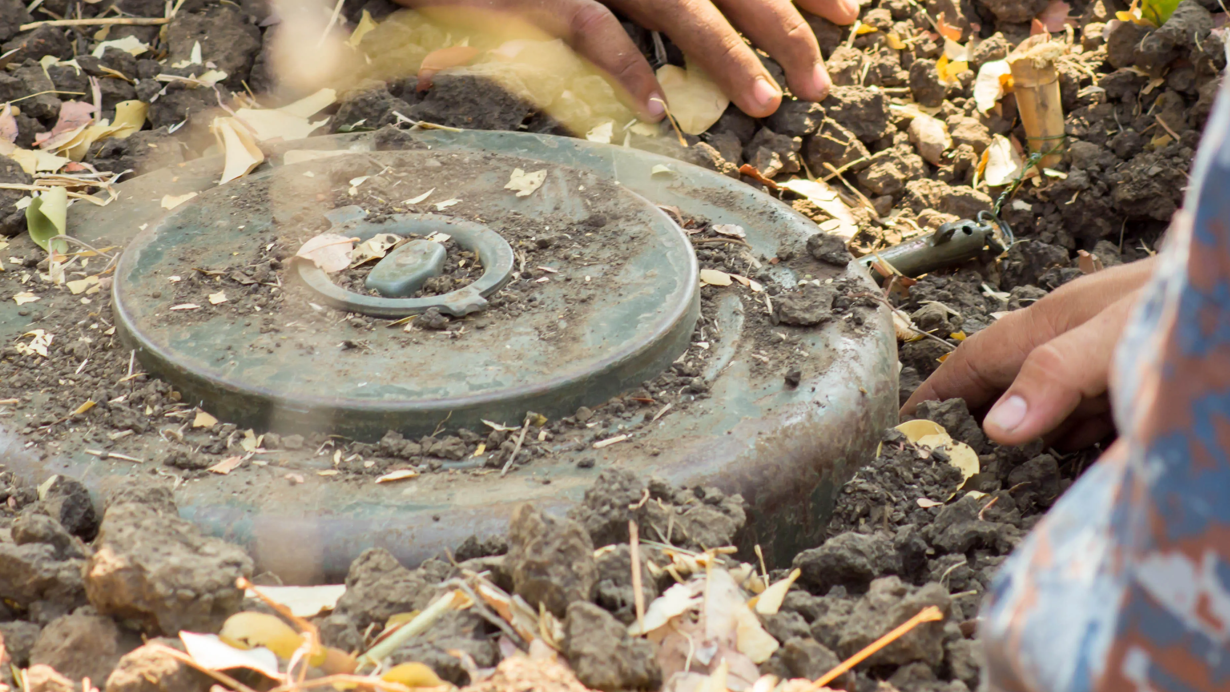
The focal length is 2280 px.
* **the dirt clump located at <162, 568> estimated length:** 2 inches
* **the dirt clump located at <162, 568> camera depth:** 24 inches
